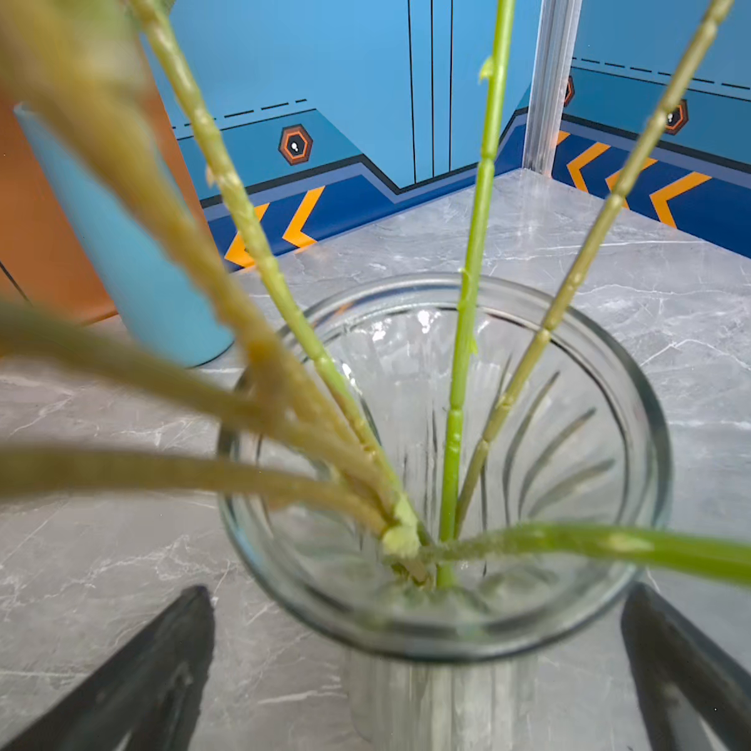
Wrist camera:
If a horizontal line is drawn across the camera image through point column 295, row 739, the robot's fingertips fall above it.
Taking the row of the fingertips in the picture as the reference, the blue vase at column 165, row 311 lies above it.
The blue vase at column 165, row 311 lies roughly 37.3 cm from the fingertips.
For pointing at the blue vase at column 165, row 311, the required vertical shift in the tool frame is down.
